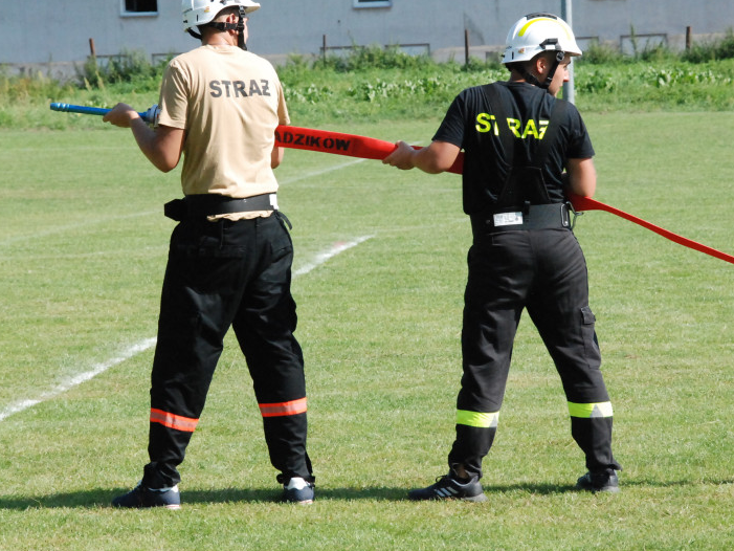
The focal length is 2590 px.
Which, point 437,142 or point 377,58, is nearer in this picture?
point 437,142

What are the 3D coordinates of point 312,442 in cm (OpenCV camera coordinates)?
(-28, 86, 1337)

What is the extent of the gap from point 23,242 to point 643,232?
7.01m

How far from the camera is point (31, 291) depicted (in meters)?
22.9

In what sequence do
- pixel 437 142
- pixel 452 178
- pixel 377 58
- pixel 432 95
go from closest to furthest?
pixel 437 142
pixel 452 178
pixel 432 95
pixel 377 58

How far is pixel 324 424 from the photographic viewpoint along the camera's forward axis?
14.1 m

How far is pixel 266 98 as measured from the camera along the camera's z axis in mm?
11204

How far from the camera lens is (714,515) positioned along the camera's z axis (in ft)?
34.7

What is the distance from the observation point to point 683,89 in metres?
62.6

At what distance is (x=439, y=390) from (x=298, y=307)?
546 centimetres

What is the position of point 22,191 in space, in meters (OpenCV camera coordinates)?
(-5.27, -1.29, 39.58)

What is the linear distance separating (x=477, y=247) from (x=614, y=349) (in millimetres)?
6337

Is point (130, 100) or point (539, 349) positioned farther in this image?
point (130, 100)

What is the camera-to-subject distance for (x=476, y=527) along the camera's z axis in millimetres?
10463

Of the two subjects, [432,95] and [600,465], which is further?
[432,95]

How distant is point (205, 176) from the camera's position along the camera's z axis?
1102 centimetres

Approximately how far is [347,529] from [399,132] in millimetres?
42838

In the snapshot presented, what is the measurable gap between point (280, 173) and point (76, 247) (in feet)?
53.5

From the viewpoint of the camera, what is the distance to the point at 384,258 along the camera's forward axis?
25.9 metres

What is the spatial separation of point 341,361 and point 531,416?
305 cm

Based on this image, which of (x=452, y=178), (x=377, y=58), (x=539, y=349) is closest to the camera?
(x=539, y=349)

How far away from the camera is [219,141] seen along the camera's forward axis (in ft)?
36.0

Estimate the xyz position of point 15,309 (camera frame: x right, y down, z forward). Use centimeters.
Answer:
(-289, 28, 2122)
